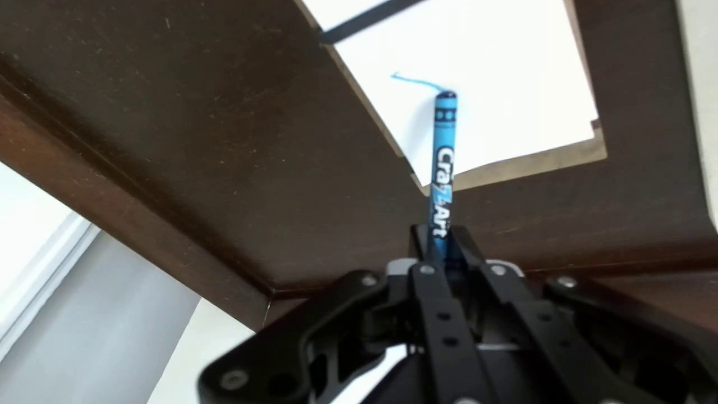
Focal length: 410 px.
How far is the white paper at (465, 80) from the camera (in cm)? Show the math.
True size: about 7.3 cm
Opposite edges: (373, 106), (577, 49)
Size in pixels = sqrt((577 - 373)^2 + (106 - 49)^2) = 212 px
Depth = focal length * true size / size in pixels = 410 * 7.3 / 212 = 14.1 cm
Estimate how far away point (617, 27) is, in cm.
14.5
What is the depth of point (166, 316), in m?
1.498
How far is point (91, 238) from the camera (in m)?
1.198
